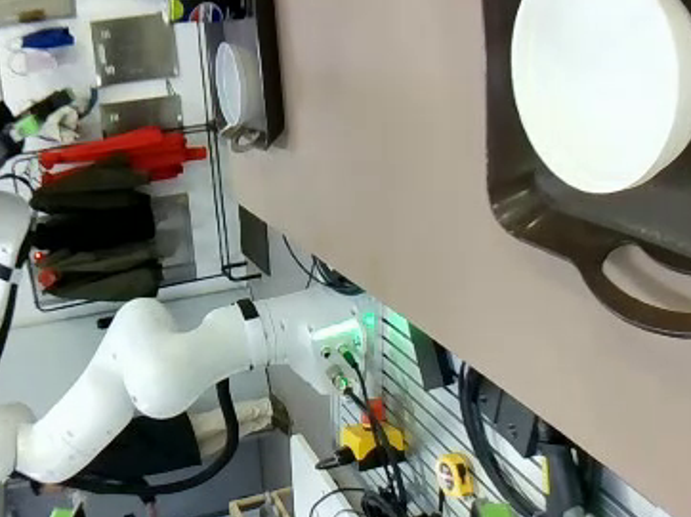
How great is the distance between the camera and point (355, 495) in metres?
1.142

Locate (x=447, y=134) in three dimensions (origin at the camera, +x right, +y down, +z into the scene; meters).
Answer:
(0.080, -0.097, 0.532)

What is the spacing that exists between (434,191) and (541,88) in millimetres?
239

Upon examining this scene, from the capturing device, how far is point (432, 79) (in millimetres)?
535

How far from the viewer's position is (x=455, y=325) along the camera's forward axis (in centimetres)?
56.9

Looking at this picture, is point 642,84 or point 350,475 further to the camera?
point 350,475

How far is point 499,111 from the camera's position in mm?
426

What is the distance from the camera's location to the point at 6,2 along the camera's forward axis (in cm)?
325.7

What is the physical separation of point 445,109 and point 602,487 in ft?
1.272

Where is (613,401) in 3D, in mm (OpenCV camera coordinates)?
(165, 84, 396)

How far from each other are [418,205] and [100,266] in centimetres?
360.7

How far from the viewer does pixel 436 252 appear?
1.893 feet

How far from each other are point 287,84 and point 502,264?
0.458 m

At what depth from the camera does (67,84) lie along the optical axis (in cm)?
356.2

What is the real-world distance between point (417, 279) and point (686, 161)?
326mm

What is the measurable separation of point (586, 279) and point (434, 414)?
1.997ft

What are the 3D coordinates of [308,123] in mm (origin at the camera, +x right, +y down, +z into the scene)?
(-42, -160, 808)

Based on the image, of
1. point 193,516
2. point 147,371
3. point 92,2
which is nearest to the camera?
point 147,371

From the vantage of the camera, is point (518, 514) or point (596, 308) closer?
point (596, 308)

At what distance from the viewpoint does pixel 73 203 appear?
369.2 cm

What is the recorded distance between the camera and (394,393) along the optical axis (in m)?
1.040

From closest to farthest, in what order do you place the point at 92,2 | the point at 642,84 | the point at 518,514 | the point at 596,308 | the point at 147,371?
the point at 642,84 < the point at 596,308 < the point at 518,514 < the point at 147,371 < the point at 92,2

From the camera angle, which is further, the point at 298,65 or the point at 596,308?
the point at 298,65
